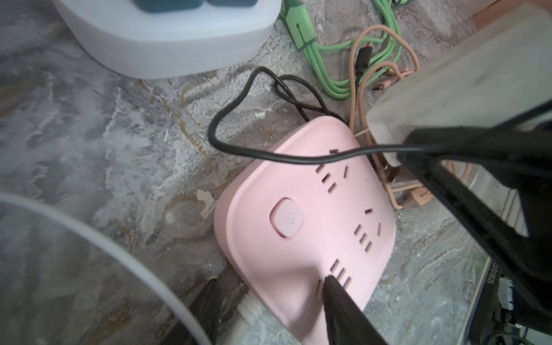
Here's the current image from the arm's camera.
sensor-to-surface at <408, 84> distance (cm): 8.6
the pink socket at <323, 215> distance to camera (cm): 10.2
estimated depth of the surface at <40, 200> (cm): 7.6
